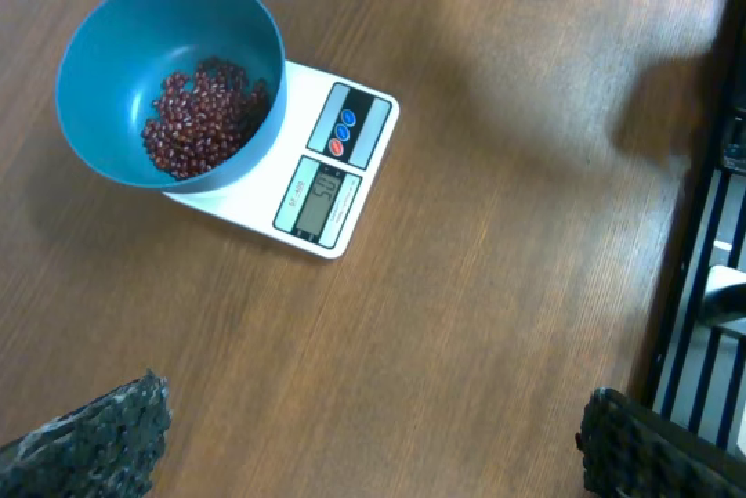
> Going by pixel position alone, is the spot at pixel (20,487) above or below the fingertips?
below
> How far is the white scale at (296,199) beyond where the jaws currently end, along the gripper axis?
28.4 centimetres
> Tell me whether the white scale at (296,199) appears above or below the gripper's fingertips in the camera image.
above
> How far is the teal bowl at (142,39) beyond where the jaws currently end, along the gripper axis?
32.8 centimetres
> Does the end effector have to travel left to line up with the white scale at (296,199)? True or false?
true
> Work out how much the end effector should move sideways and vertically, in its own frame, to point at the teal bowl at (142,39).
left 19.5 centimetres and up 6.7 centimetres
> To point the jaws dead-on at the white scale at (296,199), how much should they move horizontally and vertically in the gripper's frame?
left 7.2 centimetres and down 5.5 centimetres
